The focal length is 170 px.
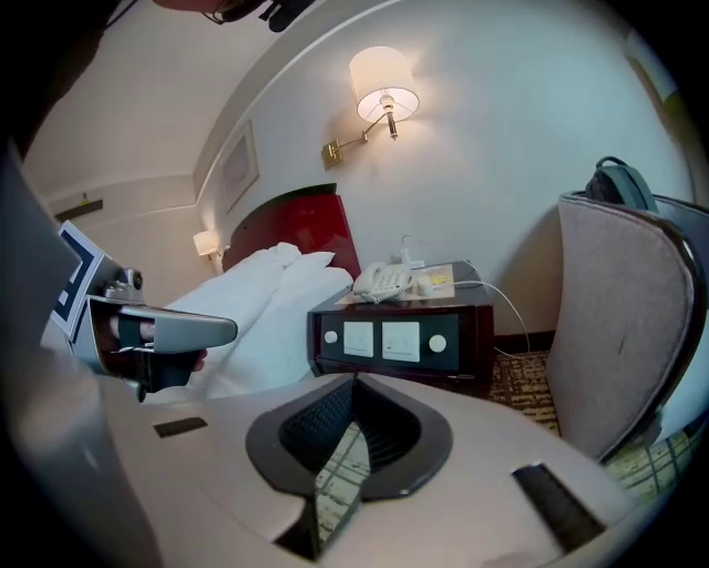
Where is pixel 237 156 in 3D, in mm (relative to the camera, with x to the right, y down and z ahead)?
(-1088, -1208, 1125)

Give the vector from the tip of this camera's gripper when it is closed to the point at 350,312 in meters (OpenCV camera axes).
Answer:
(-0.005, 0.015, 0.342)

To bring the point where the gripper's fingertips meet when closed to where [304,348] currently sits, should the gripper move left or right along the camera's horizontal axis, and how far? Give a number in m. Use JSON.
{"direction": "left", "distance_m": 0.170}

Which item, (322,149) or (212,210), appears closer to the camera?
(322,149)

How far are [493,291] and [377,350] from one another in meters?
0.615

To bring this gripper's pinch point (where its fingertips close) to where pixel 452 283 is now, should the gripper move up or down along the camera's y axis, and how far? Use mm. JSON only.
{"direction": "up", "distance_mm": 64}

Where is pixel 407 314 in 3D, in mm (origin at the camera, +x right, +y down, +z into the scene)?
(118, 62, 369)

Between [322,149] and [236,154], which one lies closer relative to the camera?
[322,149]

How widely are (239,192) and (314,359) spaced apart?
161.9 centimetres

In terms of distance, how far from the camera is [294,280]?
648 mm

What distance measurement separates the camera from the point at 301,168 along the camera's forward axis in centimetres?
86.6

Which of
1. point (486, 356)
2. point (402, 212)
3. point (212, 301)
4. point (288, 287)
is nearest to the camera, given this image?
point (486, 356)

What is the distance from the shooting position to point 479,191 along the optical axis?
0.523 metres

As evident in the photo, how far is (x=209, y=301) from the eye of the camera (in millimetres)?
390

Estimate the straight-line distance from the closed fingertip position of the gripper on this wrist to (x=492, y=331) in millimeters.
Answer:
307

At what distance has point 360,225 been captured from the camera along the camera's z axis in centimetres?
82.6

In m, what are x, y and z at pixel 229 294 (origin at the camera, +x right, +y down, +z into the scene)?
(-0.368, 0.021, 0.425)

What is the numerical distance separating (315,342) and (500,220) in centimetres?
83.3

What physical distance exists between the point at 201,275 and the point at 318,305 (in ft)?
8.954

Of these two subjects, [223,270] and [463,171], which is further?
[223,270]

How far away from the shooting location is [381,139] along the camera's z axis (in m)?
0.620

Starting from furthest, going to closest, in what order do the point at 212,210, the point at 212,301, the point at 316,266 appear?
1. the point at 212,210
2. the point at 316,266
3. the point at 212,301

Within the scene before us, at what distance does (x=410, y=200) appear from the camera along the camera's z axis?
66.9 centimetres

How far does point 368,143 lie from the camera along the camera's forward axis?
0.655 m

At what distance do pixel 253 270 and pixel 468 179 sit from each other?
0.924 meters

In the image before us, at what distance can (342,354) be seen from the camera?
45.2 cm

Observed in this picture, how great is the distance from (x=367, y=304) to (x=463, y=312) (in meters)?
0.238
